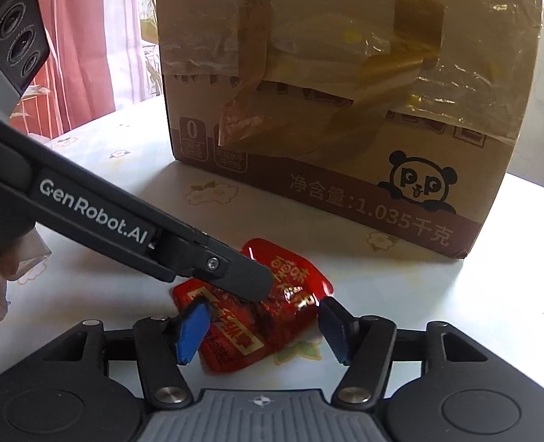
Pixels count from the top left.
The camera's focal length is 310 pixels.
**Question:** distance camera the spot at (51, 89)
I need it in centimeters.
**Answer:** About 40.8 cm.

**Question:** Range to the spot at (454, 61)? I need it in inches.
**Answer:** The spot at (454, 61) sits about 5.2 in away.

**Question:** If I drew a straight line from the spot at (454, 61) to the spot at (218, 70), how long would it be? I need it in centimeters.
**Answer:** It comes to 17.0 cm.

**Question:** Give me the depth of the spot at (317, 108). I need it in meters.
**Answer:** Approximately 0.189 m.

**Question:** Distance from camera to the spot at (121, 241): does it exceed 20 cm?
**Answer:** No

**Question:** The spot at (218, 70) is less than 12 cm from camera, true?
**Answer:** No

